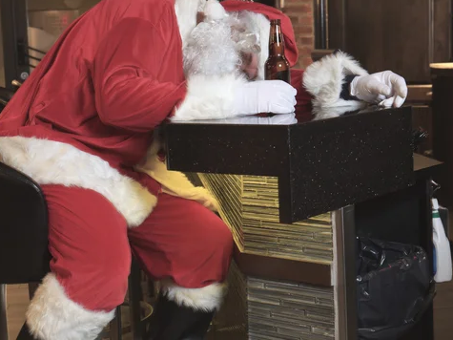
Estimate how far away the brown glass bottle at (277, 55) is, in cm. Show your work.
Endpoints: (277, 19), (277, 79)
Real span ≈ 16.6 cm
Apparent span = 79 - 19 = 60 px
Focal length ≈ 770 px
Depth = focal length * real span / apparent span = 770 * 16.6 / 60 = 213.0 cm
